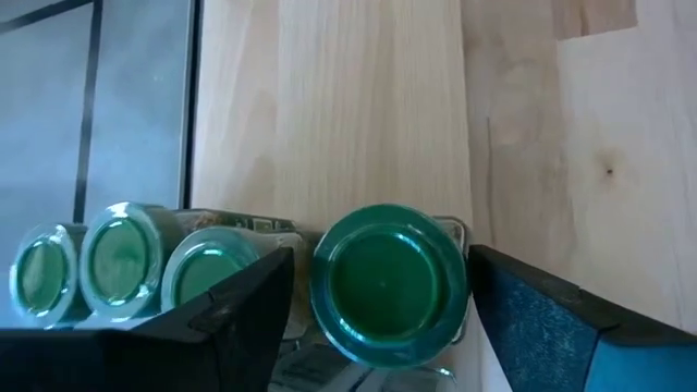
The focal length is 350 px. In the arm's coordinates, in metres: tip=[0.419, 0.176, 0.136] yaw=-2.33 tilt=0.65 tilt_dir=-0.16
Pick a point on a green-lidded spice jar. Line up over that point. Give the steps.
Green-lidded spice jar: pixel (389, 277)
Spot straight below the gripper: (383, 259)
Offset right in the image ~ 0.006 m
Offset up in the image ~ -0.004 m
Image right, in the arm's axes = (cos(yaw), sin(yaw)) = (cos(-2.33), sin(-2.33)) = (-0.688, -0.725)
Image up, in the arm's axes = (-sin(yaw), cos(yaw)) = (0.725, -0.688)
Move = offset right * image right + offset up * image up = 0.006 * (-0.688, -0.725) + (-0.004) * (0.725, -0.688) = (-0.007, -0.002) m
Target = tip + move = (0.419, 0.176) + (-0.007, -0.002) = (0.412, 0.174) m
Distance to move = sqrt((-0.007)**2 + (-0.002)**2) = 0.007 m
Already lined up (within 0.02 m)? 0.007 < 0.02, so yes
